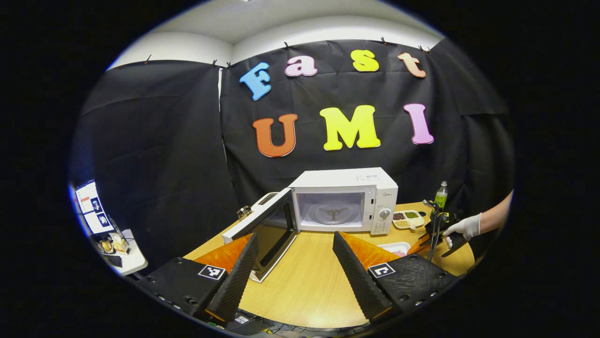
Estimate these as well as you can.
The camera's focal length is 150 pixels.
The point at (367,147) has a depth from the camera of 0.835 metres.
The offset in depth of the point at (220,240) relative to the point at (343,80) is -0.196 metres.
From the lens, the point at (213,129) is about 0.956 metres away.
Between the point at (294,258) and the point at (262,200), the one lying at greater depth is the point at (262,200).
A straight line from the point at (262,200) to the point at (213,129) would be 0.743 metres long.
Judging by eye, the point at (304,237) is 0.602 metres from the camera.
